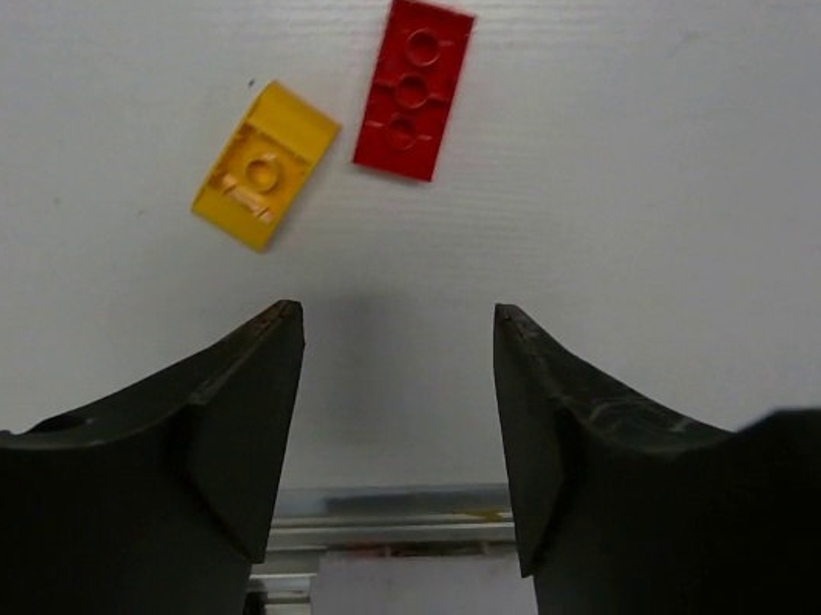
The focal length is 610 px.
Which side edge of the image does the red lego at (425, 36) manage to be nearer to than the yellow lego at (282, 136), left or right?
Right
Would moving the yellow lego at (282, 136) a bit to the left, as the camera sees it, bring it sideways closer to the red lego at (425, 36)?
No
Scanning the photo from top to bottom, do you reach the yellow lego at (282, 136) after the red lego at (425, 36)?
Yes
